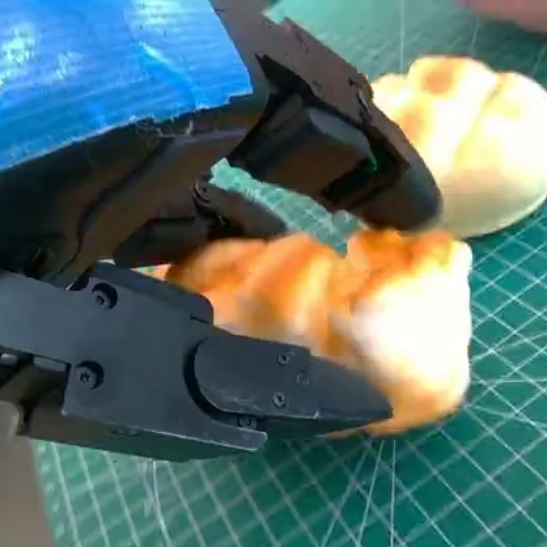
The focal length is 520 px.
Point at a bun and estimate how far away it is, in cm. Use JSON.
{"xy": [484, 143], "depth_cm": 17.0}
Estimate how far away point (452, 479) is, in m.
0.143
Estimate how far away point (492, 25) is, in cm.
26.7
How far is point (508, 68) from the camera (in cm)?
24.1
